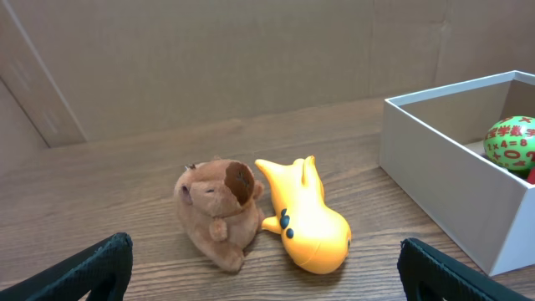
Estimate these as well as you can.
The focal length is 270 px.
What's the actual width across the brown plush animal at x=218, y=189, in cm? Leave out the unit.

9.8

